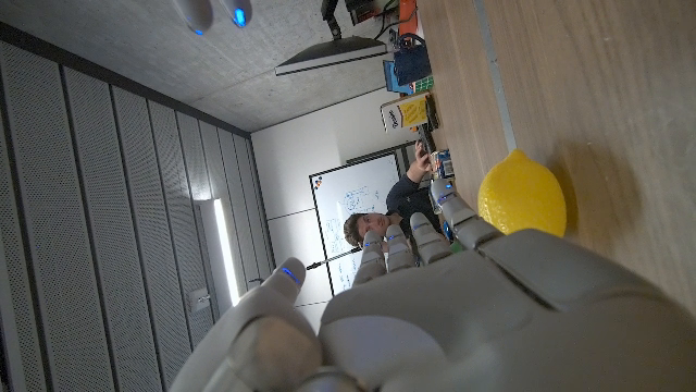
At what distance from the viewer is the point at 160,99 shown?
5.350ft

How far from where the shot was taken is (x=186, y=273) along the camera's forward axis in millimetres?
1568

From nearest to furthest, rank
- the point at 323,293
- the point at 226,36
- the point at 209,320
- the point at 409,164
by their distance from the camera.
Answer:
1. the point at 226,36
2. the point at 209,320
3. the point at 409,164
4. the point at 323,293

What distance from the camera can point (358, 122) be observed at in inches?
91.26

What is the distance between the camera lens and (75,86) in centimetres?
120.9

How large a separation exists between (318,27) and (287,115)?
3.603ft

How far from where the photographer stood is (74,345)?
1.021 m

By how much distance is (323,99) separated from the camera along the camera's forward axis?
7.222 ft

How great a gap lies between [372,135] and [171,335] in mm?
2027

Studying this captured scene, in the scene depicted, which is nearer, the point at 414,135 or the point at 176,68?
the point at 176,68

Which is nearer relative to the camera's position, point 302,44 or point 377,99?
point 302,44

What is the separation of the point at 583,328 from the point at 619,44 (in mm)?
138

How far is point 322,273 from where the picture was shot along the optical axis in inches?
93.28

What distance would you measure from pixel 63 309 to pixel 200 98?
4.496 feet

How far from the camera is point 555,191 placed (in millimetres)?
169

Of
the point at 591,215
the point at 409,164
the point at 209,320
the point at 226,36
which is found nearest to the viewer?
the point at 591,215

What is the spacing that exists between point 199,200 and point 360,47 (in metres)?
1.590

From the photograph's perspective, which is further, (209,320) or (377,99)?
(377,99)

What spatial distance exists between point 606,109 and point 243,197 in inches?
94.40

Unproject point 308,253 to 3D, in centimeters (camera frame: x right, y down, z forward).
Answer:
(-40.8, 41.3, 240.8)

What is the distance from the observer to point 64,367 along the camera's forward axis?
3.224ft

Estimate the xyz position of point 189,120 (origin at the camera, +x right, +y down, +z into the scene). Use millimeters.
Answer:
(-1218, -616, 1842)

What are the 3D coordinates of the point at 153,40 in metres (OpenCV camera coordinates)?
(-0.991, -0.780, 1.224)
